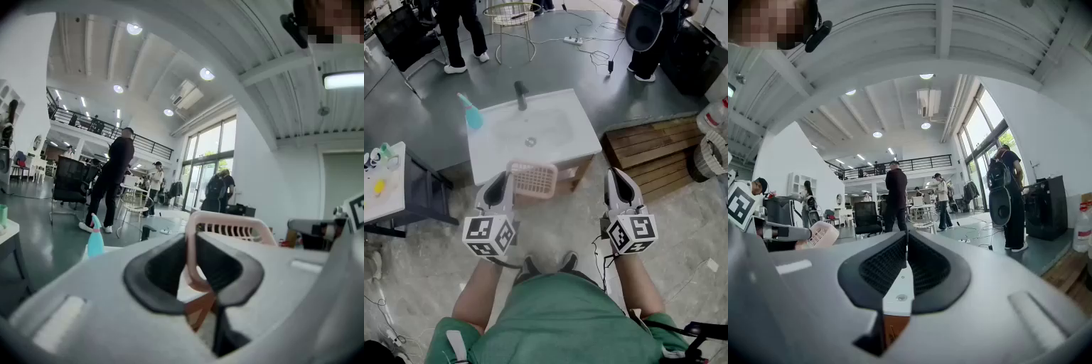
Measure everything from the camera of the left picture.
The surface at (106, 118) has a depth from the camera of 18 ft.
The z-distance from the camera to the surface at (176, 216) is 12 ft.
The surface at (150, 99) has a depth from the camera of 17 ft.
The Euclidean distance from the surface at (150, 99) to the surface at (187, 165) measures 15 ft.
Relative to the surface at (277, 147), the surface at (215, 85) is further back by 5 ft.
The vector from the surface at (277, 147) to the surface at (215, 85) has a length of 12 ft.
The vector from the surface at (106, 118) to the surface at (187, 199) has a length of 24 ft.
